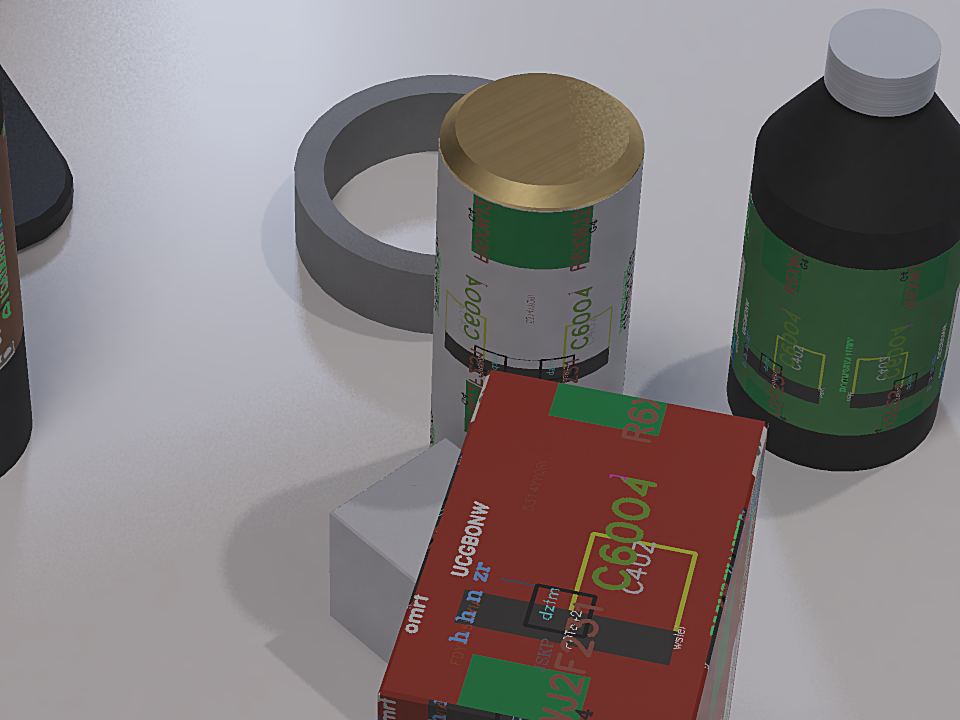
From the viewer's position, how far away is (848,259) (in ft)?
2.839

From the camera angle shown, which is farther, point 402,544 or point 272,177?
point 272,177

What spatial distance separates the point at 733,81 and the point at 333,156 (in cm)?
14.5

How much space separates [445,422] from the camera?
2.872 ft

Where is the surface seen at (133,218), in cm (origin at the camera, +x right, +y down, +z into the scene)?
(-10.8, -4.4, 99.1)

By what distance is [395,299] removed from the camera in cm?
95.1

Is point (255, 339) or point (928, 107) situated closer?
point (928, 107)

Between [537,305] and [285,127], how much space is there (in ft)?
0.723

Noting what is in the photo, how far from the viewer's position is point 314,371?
945 millimetres

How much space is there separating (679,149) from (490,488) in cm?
37.2

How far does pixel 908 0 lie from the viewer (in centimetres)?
108.3

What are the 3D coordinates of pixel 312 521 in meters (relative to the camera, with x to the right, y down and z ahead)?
(-0.047, 0.046, 0.902)

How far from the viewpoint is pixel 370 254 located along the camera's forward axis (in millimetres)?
947

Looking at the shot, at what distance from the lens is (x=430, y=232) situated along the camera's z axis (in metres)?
0.991

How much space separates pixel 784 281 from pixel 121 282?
0.212 meters

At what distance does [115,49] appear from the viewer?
1051 millimetres

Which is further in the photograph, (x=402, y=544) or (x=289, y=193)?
(x=289, y=193)
